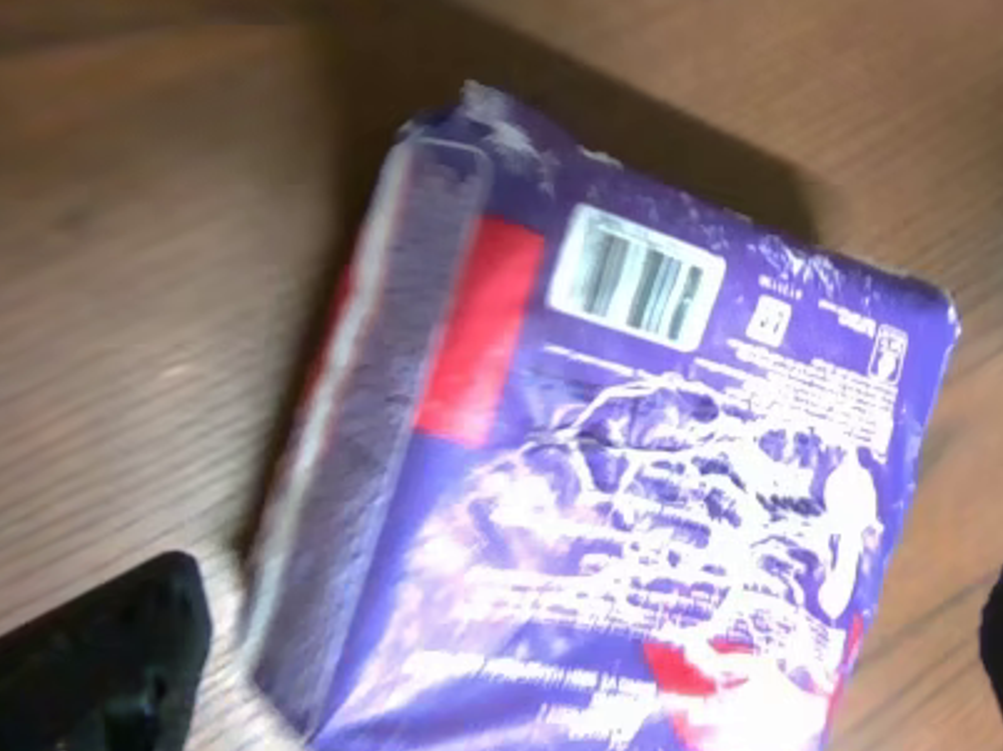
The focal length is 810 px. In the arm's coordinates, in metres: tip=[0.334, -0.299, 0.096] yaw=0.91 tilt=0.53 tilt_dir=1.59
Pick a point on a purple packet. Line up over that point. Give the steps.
Purple packet: pixel (592, 497)
Spot straight below the gripper: (471, 485)
Offset right in the image ≈ 0.021 m
Offset up in the image ≈ -0.005 m
Image right, in the arm's axes = (cos(yaw), sin(yaw)) = (cos(0.91), sin(0.91)) = (0.614, 0.790)
Image up, in the arm's axes = (-sin(yaw), cos(yaw)) = (-0.790, 0.614)
Move = offset right × image right + offset up × image up = 0.021 × (0.614, 0.790) + (-0.005) × (-0.790, 0.614) = (0.017, 0.014) m
Goal = tip + move = (0.334, -0.299) + (0.017, 0.014) = (0.351, -0.285) m
Length of the move = √(0.017² + 0.014²) = 0.022 m
Lined up before moving (within 0.02 m)? 0.022 ≥ 0.02, so no
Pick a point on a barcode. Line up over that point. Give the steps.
Barcode: pixel (637, 278)
Spot straight below the gripper: (471, 485)
Offset right in the image ≈ 0.031 m
Offset up in the image ≈ 0.034 m
Image right, in the arm's axes = (cos(yaw), sin(yaw)) = (cos(0.91), sin(0.91)) = (0.614, 0.790)
Image up, in the arm's axes = (-sin(yaw), cos(yaw)) = (-0.790, 0.614)
Move = offset right × image right + offset up × image up = 0.031 × (0.614, 0.790) + 0.034 × (-0.790, 0.614) = (-0.008, 0.045) m
Goal = tip + move = (0.334, -0.299) + (-0.008, 0.045) = (0.326, -0.254) m
Length of the move = √((-0.008)² + 0.045²) = 0.046 m
Lined up before moving (within 0.02 m)? 0.046 ≥ 0.02, so no
